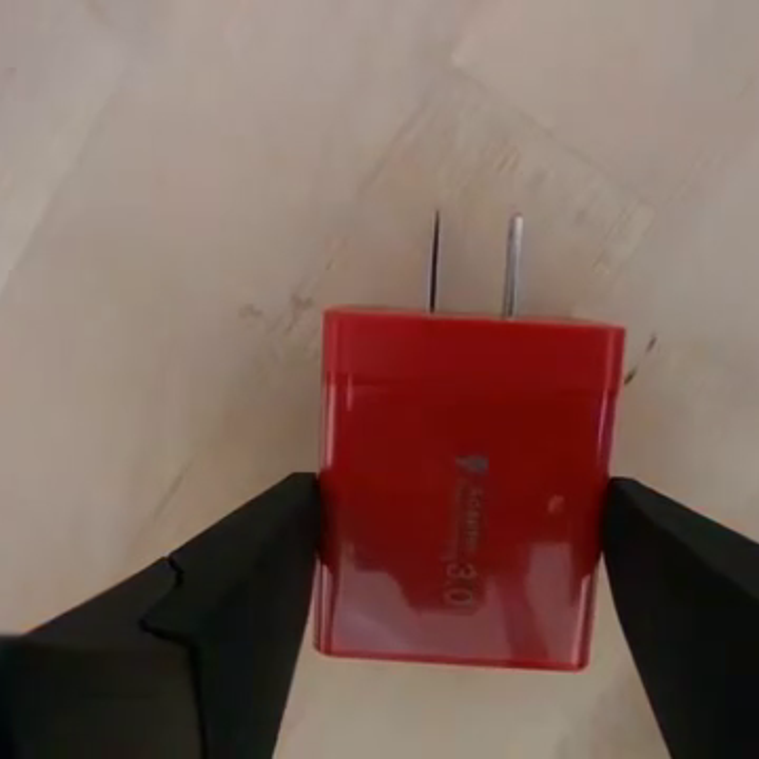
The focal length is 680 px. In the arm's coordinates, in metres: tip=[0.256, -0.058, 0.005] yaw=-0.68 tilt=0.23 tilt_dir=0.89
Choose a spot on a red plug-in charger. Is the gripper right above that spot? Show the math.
Red plug-in charger: at (466, 490)
Going straight down, the gripper lands at: (457, 505)
Gap right in the image ~ 0.002 m
Gap up in the image ~ 0.004 m
Image right, in the arm's axes = (cos(yaw), sin(yaw)) = (cos(-0.68), sin(-0.68)) = (0.778, -0.629)
Image up, in the arm's axes = (-sin(yaw), cos(yaw)) = (0.629, 0.778)
Move = gap right * image right + gap up * image up = 0.002 * (0.778, -0.629) + 0.004 * (0.629, 0.778) = (0.004, 0.002) m
Target = tip + move = (0.256, -0.058) + (0.004, 0.002) = (0.260, -0.056) m
Distance to move = sqrt(0.004**2 + 0.002**2) = 0.004 m
Lined up (within 0.02 m)? 0.004 < 0.02, so yes
